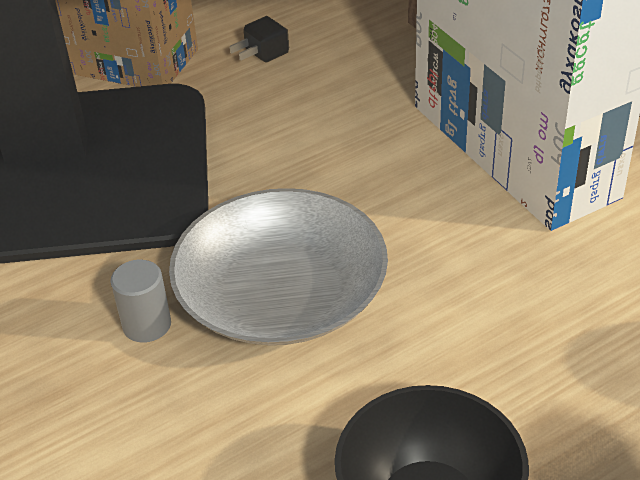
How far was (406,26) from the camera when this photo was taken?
0.861 metres

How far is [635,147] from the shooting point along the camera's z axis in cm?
73.8

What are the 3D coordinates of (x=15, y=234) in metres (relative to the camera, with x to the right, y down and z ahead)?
(-0.194, -0.004, 0.688)

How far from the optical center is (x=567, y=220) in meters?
0.683

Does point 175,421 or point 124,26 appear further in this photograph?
point 124,26

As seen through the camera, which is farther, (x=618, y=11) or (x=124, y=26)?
(x=124, y=26)

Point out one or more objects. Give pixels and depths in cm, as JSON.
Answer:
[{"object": "bowl", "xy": [278, 266], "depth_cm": 66.4}, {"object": "cylinder", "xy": [141, 300], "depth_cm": 60.4}]

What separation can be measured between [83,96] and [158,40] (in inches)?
2.74

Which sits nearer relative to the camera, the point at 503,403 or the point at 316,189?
the point at 503,403

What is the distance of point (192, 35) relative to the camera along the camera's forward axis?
0.834m

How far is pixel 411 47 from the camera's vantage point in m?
0.839

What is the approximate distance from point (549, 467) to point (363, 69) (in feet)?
1.221

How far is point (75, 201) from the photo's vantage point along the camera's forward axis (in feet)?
2.324

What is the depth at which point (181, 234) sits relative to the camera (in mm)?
682

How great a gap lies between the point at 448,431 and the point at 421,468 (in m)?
0.023

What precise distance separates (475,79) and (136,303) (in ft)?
0.855

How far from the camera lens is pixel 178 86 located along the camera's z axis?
79.8 cm

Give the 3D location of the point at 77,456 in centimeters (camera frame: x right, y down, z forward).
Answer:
(-12.8, 11.5, 57.3)
